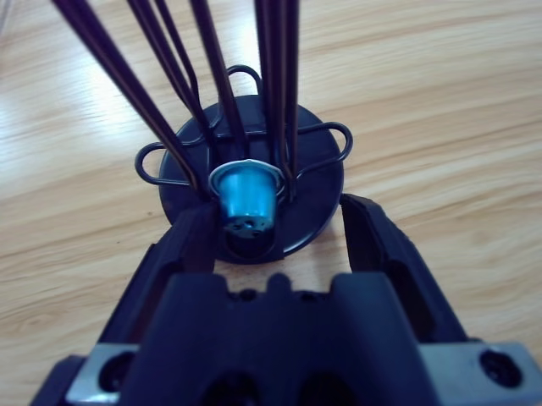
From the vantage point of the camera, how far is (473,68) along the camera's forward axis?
0.18 meters

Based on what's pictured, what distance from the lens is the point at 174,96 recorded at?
17.9 cm

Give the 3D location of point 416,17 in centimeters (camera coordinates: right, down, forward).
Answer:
(11.1, -15.8, 19.7)

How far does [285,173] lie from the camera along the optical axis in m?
0.12

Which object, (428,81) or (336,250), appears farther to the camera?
(428,81)

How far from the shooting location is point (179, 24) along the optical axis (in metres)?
0.20

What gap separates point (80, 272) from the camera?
144 mm

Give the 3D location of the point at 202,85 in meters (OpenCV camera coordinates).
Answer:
(-0.054, -0.094, 0.182)

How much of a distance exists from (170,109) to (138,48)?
0.223ft

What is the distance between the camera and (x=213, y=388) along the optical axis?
0.135ft

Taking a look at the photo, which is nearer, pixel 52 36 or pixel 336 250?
pixel 336 250

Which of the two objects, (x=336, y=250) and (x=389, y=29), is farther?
(x=389, y=29)

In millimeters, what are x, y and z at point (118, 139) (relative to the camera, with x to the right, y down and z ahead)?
(-108, -51, 170)

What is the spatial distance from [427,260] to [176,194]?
0.15 meters

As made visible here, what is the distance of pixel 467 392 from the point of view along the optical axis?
41 millimetres

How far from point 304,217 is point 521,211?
130 mm

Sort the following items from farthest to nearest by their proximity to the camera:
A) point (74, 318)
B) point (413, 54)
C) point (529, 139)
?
point (413, 54) → point (529, 139) → point (74, 318)

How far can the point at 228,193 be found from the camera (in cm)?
11.4

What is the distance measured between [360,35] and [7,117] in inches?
10.80

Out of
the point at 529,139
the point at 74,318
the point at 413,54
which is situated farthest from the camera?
the point at 413,54

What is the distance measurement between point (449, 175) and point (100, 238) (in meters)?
0.21

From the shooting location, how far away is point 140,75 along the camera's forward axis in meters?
0.19

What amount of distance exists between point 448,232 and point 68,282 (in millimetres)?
220
